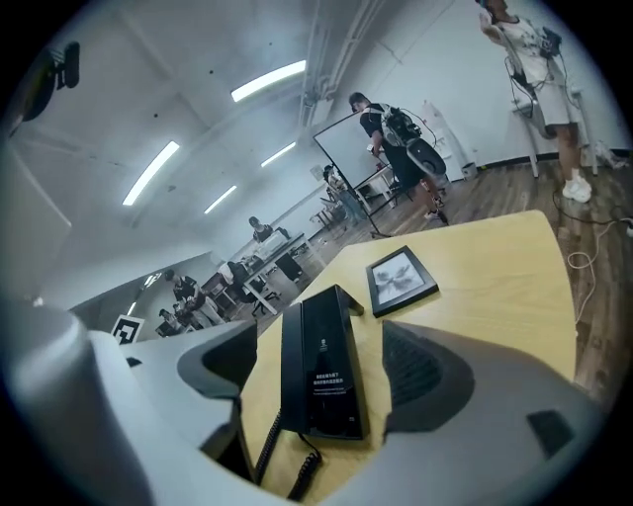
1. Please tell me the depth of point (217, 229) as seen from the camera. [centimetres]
The camera is 445.1 cm from point (217, 229).
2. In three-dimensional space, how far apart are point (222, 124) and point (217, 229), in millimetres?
About 3253 mm apart.
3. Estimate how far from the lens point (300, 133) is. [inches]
Its depth is about 152.4 in.
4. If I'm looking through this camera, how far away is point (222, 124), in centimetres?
218.4 cm or so.
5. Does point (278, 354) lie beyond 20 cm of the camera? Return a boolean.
true
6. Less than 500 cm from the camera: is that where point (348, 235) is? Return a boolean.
true
